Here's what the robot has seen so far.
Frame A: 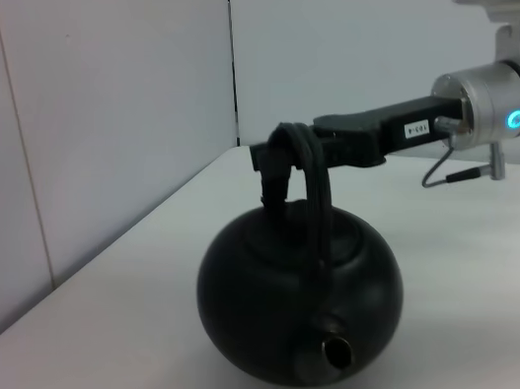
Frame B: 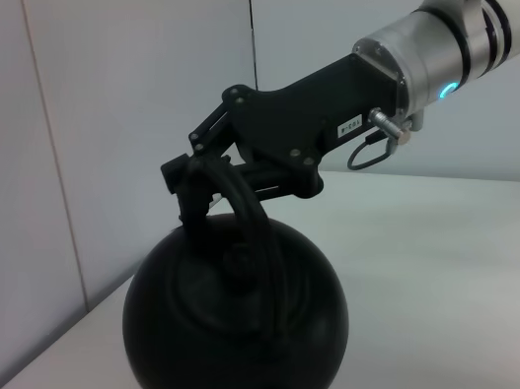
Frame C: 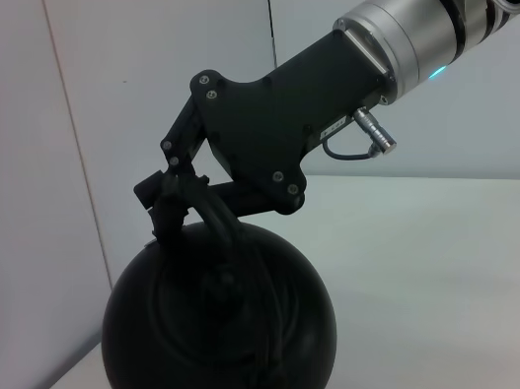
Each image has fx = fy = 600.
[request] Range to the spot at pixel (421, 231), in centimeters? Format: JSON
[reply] {"answer_cm": 66.1}
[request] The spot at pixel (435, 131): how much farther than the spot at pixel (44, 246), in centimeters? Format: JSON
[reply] {"answer_cm": 30.6}
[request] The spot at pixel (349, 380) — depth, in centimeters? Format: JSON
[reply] {"answer_cm": 44.6}
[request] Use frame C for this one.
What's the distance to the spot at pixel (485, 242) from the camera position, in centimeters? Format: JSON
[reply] {"answer_cm": 61.8}
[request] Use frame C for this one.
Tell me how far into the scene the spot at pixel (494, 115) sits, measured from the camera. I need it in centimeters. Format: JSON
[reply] {"answer_cm": 76.2}
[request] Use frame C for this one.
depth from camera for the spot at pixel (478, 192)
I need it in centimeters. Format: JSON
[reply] {"answer_cm": 74.3}
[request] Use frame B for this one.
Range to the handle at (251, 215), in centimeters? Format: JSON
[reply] {"answer_cm": 28.5}
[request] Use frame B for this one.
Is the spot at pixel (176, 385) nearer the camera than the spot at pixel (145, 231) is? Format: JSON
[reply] {"answer": true}
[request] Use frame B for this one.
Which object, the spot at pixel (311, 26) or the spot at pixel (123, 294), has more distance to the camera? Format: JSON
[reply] {"answer": "spot at pixel (311, 26)"}
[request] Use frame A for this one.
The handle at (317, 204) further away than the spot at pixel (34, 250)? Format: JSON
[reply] {"answer": false}
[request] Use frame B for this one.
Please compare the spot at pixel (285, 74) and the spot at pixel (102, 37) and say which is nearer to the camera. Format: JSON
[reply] {"answer": "spot at pixel (102, 37)"}
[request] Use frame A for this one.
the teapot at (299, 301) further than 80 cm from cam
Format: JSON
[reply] {"answer": false}
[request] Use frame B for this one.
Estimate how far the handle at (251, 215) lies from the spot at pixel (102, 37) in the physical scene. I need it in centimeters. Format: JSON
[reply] {"answer_cm": 34.0}
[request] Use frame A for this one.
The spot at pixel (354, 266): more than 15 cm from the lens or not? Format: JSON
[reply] {"answer": true}
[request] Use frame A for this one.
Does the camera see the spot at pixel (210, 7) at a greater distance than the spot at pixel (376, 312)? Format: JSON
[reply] {"answer": true}
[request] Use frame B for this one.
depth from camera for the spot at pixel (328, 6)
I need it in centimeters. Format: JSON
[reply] {"answer_cm": 77.8}
